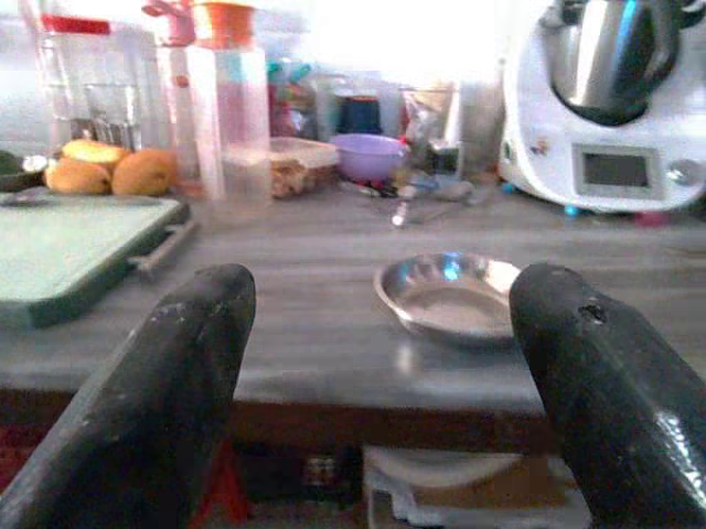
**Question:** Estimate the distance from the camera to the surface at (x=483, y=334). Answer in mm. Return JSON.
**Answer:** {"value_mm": 301}

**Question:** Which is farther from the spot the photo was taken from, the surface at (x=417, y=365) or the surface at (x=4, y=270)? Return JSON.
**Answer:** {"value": "surface at (x=4, y=270)"}

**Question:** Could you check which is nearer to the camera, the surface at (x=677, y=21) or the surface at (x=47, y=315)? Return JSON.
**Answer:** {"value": "surface at (x=47, y=315)"}

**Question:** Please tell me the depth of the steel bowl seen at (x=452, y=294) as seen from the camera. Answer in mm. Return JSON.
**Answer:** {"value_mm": 370}

